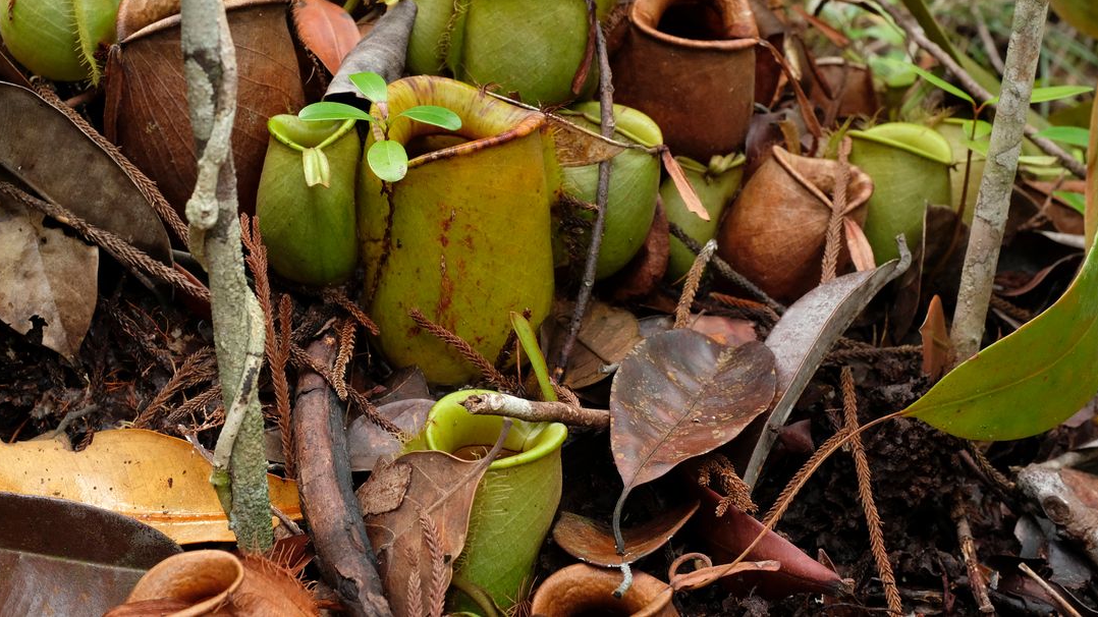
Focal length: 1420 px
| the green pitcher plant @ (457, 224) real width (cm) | 5.3 |
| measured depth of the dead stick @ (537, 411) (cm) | 35.1 |
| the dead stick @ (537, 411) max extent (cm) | 3.7 |
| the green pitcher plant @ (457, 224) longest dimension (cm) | 8.4 |
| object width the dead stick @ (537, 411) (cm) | 0.5 |
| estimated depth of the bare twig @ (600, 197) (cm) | 41.9 |
